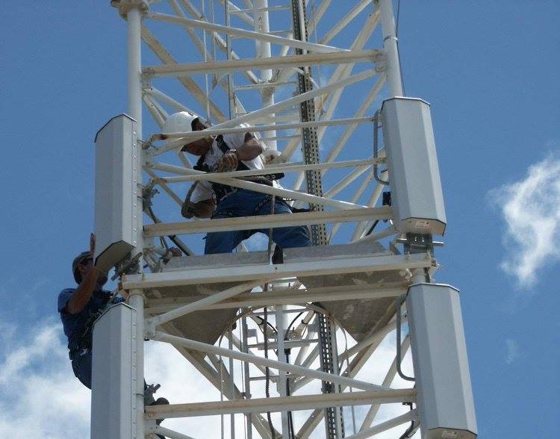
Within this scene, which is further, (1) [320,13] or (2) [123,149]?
(1) [320,13]

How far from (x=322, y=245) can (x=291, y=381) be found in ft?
5.89

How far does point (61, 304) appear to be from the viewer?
18.7 metres

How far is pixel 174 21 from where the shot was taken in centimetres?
2020

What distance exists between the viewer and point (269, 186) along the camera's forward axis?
18.9m

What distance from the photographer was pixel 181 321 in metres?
18.9

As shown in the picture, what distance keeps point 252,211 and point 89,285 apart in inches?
100

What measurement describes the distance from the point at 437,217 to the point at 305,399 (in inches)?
103

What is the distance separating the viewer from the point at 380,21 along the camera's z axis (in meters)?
20.3

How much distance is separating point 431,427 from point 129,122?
5351mm

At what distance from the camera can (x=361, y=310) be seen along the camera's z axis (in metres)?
18.8

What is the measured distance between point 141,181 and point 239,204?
1.82 meters

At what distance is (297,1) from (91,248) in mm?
6133

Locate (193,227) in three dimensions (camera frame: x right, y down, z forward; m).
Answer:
(-1.02, 0.09, 17.77)

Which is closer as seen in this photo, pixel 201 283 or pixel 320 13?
pixel 201 283

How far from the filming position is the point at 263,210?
767 inches

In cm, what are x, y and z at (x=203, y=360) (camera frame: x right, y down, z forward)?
(-96, 177, 1891)

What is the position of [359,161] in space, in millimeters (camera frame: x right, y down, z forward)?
(980, -713, 18562)

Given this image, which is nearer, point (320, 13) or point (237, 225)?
point (237, 225)

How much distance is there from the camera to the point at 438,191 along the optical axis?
17547 millimetres

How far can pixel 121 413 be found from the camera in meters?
16.1
